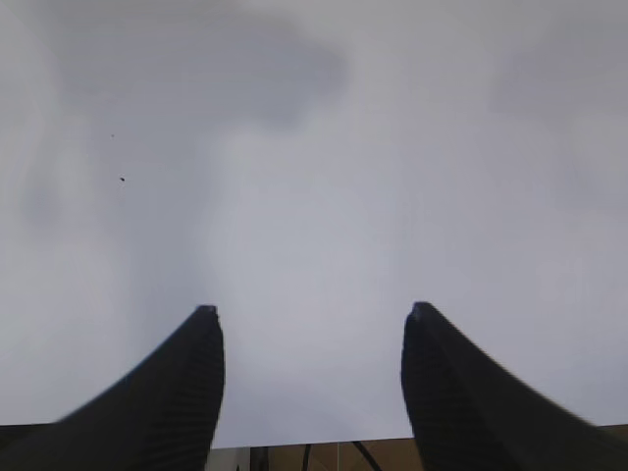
In the comparison between the point at (144,390) and the point at (14,336), the closer to the camera is the point at (144,390).
In the real scene, the point at (464,102) and the point at (144,390) are separated by 0.27 m, point to point.
The distance from the camera to the point at (174,211) is 0.30 m.
The camera sees the point at (464,102) at a depth of 0.30 m.
